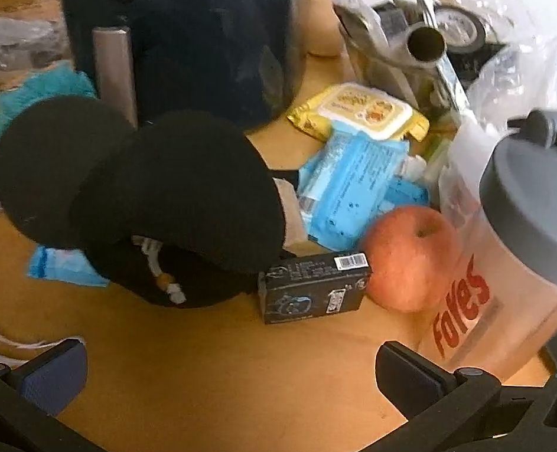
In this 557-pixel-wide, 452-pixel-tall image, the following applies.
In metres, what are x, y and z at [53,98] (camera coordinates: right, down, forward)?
(-0.179, -0.105, 0.315)

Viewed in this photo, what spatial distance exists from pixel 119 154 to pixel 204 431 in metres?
0.174

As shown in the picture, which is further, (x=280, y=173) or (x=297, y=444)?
(x=280, y=173)

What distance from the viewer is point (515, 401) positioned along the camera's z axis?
0.085m

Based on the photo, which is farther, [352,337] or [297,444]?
[352,337]

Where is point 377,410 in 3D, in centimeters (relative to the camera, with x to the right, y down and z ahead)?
(6.5, 11.8, 26.4)

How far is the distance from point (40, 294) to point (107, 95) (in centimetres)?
17.5

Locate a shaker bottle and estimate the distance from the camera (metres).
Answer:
(552, 246), 0.151 metres

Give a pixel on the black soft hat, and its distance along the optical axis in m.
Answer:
(175, 205), 0.251 m

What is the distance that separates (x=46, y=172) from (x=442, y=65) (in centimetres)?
33.8

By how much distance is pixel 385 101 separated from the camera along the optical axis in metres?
0.426

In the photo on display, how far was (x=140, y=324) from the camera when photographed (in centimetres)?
30.0

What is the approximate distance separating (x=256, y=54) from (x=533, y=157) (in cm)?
28.8

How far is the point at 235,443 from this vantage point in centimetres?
24.7

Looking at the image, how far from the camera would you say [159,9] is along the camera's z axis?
33.5 centimetres

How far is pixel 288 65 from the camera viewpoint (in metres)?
0.438

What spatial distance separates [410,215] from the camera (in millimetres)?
297

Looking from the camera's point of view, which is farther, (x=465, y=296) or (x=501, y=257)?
(x=465, y=296)

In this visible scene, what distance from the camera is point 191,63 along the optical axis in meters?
0.375

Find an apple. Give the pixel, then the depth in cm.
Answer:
(410, 257), 28.3 cm

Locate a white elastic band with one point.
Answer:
[21,342]
